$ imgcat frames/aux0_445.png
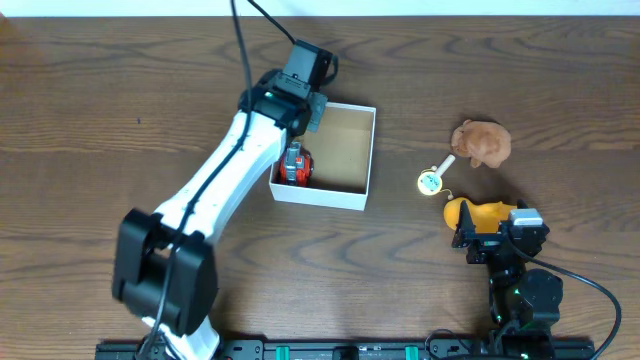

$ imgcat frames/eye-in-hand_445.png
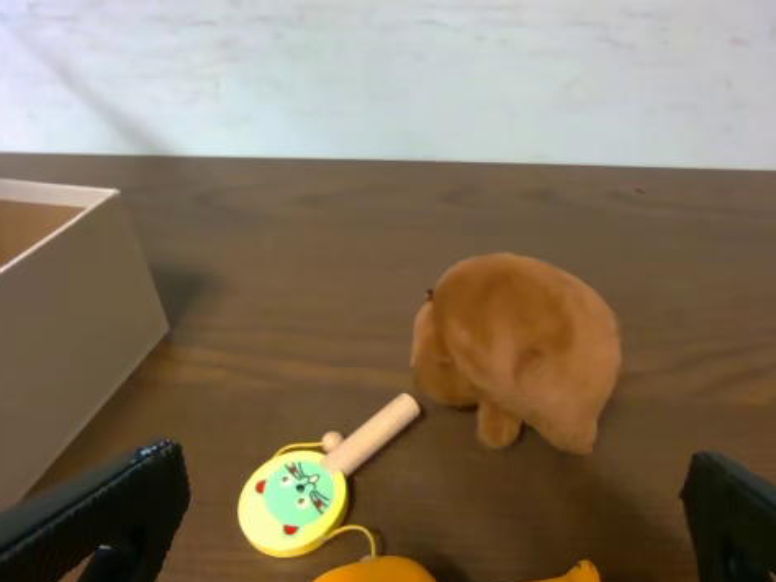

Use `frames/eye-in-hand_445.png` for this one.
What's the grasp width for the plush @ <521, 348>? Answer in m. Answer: 0.105 meters
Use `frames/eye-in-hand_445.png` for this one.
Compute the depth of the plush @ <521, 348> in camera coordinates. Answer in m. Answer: 0.245 meters
